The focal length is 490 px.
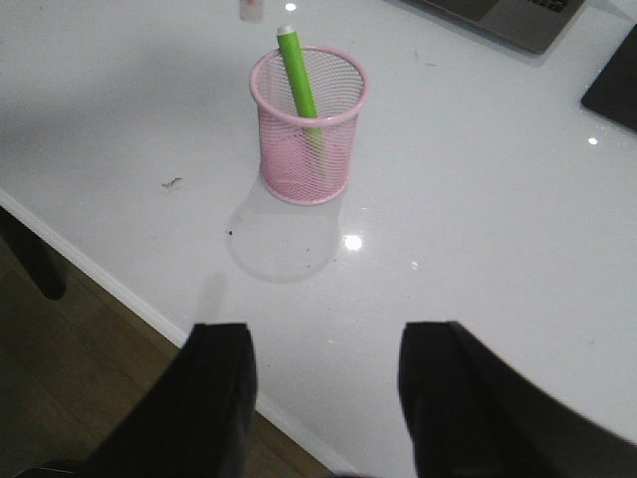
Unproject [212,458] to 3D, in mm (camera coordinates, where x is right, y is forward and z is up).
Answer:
(-15, 72, -33)

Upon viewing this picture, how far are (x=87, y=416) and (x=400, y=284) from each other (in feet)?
3.160

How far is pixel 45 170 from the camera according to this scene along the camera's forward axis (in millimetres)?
426

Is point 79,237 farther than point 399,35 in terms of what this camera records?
No

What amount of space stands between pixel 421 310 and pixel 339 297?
6.2cm

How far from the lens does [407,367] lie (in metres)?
0.104

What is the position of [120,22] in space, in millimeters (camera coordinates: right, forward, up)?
(-216, 548, 227)

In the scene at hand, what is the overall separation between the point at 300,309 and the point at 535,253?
0.200 meters

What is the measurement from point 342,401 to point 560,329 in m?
0.173

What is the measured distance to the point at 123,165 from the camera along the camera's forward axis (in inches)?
17.06

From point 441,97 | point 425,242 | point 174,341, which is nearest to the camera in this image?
point 174,341

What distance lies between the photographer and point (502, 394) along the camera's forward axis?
0.081 meters

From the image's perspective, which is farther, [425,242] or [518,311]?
[425,242]

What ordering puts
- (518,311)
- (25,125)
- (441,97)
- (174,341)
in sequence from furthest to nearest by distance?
(441,97)
(25,125)
(518,311)
(174,341)

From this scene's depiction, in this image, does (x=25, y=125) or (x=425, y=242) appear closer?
(x=425, y=242)

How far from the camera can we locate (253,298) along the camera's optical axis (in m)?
0.368

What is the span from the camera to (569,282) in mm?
390

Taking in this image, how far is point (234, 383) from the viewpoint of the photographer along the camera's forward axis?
0.089m

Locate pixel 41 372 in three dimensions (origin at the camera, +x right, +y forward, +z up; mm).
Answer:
(-621, 1120, -329)

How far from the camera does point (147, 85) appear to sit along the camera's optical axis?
494mm

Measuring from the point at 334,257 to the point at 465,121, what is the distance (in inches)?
8.23

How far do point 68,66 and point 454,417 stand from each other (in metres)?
0.539

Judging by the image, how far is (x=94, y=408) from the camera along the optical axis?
108.1cm
